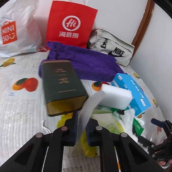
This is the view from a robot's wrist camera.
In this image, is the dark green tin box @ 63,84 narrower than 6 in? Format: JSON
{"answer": true}
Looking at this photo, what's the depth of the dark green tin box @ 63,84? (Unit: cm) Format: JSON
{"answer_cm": 14.5}
